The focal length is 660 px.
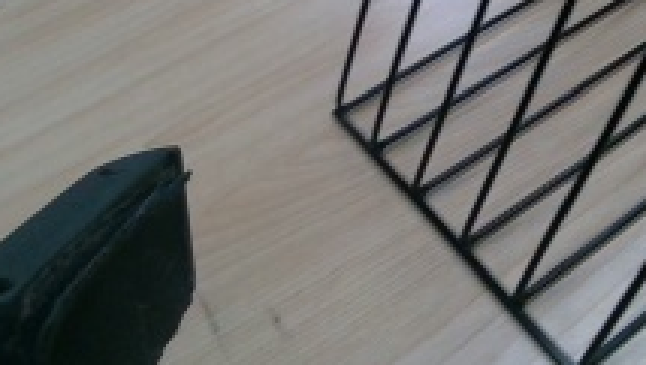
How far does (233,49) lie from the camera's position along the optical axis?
35.5 cm

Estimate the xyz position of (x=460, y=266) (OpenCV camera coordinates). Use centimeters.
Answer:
(5.4, 3.3, 25.2)

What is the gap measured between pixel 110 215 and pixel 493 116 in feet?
0.79

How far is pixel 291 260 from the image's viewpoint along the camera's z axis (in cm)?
27.0

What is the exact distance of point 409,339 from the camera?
240 millimetres

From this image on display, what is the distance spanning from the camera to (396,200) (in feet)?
0.91

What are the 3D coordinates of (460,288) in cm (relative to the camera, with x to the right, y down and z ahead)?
(5.3, 4.0, 24.7)

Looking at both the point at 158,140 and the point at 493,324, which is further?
the point at 158,140

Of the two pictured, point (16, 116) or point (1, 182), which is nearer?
point (1, 182)

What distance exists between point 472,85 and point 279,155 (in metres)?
0.10

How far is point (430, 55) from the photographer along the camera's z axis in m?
0.32

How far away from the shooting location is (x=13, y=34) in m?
0.40

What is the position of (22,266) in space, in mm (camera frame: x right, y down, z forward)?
(-28, 8, 66)

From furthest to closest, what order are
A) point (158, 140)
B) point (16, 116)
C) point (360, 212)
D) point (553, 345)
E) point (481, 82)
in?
1. point (16, 116)
2. point (158, 140)
3. point (481, 82)
4. point (360, 212)
5. point (553, 345)

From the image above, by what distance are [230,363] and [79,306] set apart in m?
0.19

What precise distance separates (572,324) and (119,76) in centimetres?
25.9

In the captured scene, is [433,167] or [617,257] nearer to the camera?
[617,257]

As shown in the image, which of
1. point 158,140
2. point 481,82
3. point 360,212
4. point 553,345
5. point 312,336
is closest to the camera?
point 553,345

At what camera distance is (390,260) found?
0.852 ft

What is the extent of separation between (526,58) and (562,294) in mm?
124

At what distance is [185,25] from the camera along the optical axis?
37.6 centimetres

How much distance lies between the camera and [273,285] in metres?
0.27
